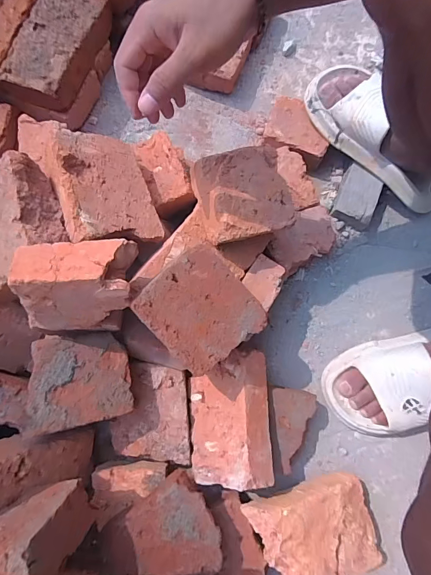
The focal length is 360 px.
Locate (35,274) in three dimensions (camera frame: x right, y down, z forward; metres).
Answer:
(-0.168, -0.012, 0.328)

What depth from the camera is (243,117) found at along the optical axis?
2.007ft

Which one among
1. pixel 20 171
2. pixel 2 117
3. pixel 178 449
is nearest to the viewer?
pixel 20 171

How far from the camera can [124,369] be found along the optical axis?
0.444 metres

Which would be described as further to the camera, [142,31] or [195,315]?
[195,315]

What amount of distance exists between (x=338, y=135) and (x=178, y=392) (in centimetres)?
43.7

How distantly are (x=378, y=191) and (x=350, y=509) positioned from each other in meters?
0.440

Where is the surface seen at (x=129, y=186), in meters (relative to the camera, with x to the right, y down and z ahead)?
(-0.105, -0.123, 0.427)

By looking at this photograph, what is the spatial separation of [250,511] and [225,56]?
50.1 cm

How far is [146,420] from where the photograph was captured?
47.9 cm

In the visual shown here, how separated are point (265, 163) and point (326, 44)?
0.375 metres

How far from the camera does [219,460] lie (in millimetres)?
449

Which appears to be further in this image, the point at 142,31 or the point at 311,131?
the point at 311,131

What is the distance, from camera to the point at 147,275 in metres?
0.414

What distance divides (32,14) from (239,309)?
552 millimetres

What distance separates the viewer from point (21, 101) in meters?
0.547

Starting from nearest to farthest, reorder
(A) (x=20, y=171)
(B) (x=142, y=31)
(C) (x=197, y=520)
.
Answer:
(B) (x=142, y=31) < (A) (x=20, y=171) < (C) (x=197, y=520)

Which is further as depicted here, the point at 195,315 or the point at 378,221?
the point at 378,221

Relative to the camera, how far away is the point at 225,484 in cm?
43.7

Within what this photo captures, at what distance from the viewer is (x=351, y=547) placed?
1.543 ft

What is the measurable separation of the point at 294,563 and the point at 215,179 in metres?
0.465

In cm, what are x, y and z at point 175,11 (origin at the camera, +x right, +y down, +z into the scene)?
(-3.1, -20.9, 26.3)

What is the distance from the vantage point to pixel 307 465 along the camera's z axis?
53.6 cm
